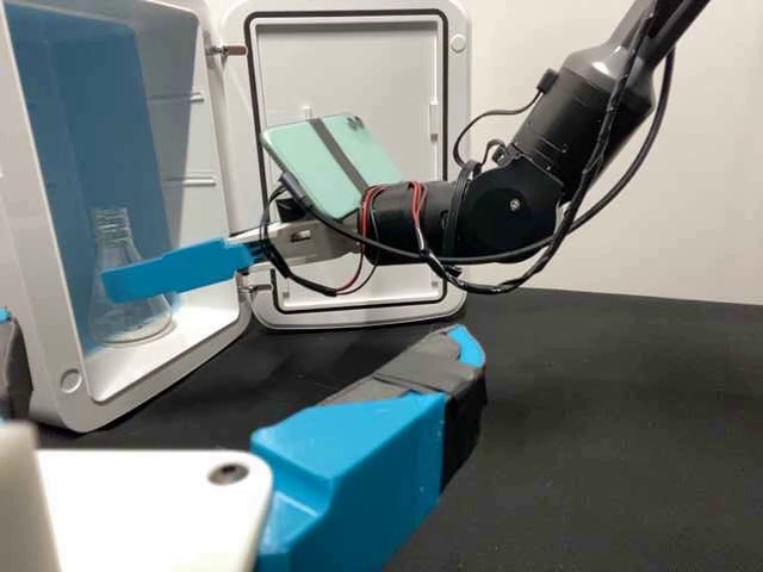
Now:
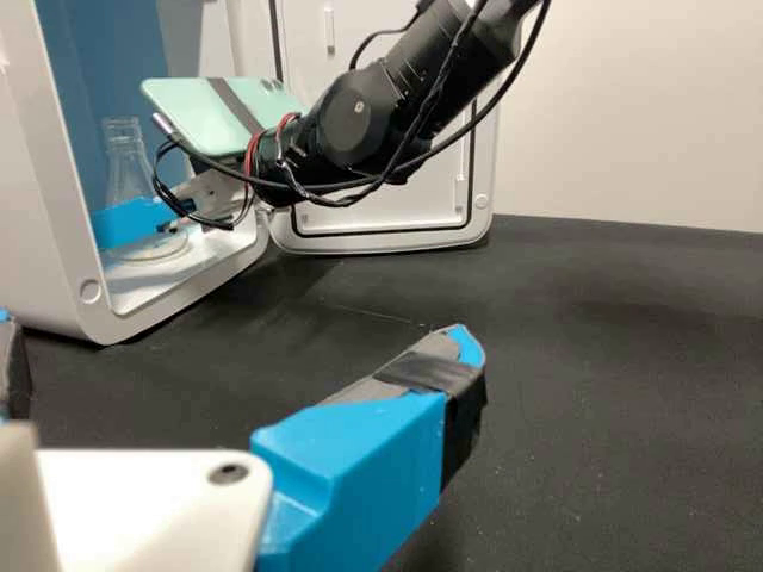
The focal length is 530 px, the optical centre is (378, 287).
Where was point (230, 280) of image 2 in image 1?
[211, 359]
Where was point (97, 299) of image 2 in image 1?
[77, 388]
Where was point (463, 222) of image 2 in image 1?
[439, 296]
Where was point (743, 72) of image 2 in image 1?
[695, 153]
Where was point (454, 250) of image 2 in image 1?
[431, 323]
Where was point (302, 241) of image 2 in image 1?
[283, 317]
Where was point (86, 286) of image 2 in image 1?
[66, 376]
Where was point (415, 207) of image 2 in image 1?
[393, 283]
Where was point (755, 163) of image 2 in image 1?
[714, 236]
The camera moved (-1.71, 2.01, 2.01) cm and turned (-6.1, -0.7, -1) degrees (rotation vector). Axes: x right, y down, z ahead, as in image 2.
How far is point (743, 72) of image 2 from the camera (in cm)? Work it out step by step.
Match in image 1: (695, 153)
Lens distortion: too large to triangulate
Depth ≈ 63.1 cm
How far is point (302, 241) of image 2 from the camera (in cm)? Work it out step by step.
Match in image 1: (283, 317)
Lens distortion: small
With the camera's turn undone = (283, 317) rotated by (6.1, 0.7, 1) degrees = (290, 259)
Disparity in y = 259 - 241 = 18 px
Pixels from centre = 259 - 287 = -28 px
Depth = (focal length · move down - pixels from centre · move ahead) / disparity = (530 · 2.01 - (-28) · 2.01) / 18 = (1065.3 - (-56.28)) / 18 = 1121.58 / 18 = 62.3 cm
